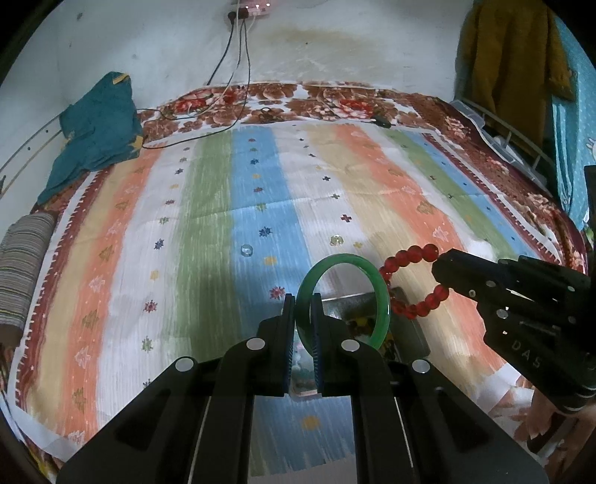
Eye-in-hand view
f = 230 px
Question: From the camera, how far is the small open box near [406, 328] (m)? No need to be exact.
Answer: 0.22 metres.

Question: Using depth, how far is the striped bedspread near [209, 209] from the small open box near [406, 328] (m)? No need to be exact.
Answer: 0.38 metres.

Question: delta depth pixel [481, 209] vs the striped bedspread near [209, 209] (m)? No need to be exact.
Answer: 0.07 metres.

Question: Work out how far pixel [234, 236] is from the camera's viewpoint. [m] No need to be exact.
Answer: 0.36 metres.

